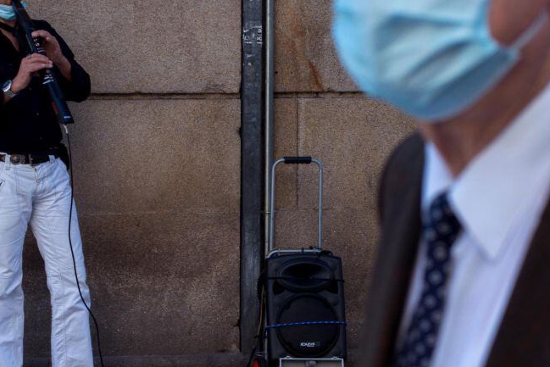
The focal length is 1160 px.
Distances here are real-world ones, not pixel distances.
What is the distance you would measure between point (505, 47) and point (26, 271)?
5.86 metres

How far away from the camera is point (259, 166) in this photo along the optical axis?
7.05m

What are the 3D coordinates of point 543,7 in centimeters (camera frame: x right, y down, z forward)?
(32, -21, 138)

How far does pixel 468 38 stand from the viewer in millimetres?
1443

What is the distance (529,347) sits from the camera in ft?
4.27

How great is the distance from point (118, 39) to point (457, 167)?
556cm

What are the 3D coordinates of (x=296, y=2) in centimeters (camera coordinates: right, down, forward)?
(13, -110, 702)

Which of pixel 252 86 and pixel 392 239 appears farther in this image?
pixel 252 86

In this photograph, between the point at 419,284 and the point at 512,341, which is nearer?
the point at 512,341

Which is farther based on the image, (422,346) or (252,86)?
(252,86)

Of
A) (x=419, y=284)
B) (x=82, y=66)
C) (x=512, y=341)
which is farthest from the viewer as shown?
(x=82, y=66)

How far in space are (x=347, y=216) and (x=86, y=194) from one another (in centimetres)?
160

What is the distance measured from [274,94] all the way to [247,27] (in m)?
0.44

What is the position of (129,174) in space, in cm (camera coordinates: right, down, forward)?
(-88, -6, 699)

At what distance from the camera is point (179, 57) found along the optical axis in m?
6.95

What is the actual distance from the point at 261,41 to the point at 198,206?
107cm

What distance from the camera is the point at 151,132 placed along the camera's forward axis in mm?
6966

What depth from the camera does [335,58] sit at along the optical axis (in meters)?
7.09

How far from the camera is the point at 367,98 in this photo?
7.15 m

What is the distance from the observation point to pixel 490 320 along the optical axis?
4.60 feet

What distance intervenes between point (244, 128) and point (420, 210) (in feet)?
17.8

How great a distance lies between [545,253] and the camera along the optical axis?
1307mm

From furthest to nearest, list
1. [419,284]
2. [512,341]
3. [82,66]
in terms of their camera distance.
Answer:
[82,66] → [419,284] → [512,341]
